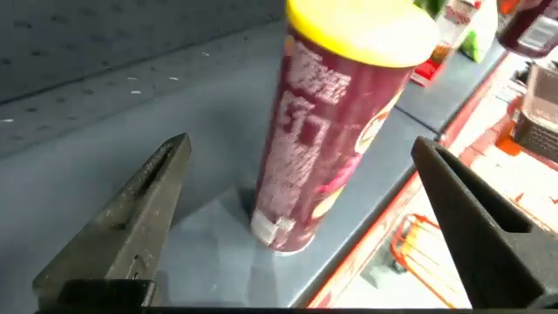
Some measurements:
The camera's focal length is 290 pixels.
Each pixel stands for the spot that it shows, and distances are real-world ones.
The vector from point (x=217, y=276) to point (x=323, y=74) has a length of 7.6 inches.
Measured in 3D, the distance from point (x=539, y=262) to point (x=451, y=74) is 23.9 inches.
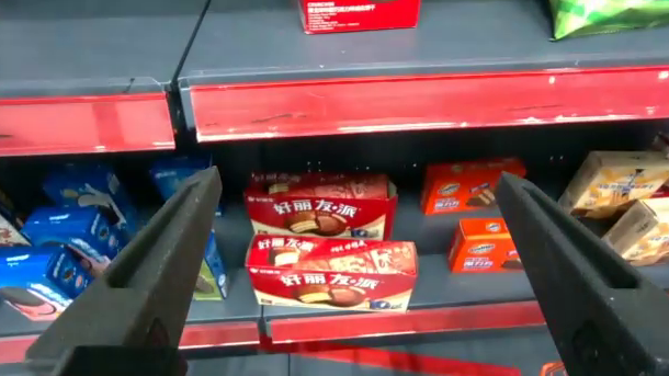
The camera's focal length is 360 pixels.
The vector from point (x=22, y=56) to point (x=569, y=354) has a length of 15.1 inches.
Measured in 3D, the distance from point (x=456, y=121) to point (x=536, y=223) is 7.7 inches.
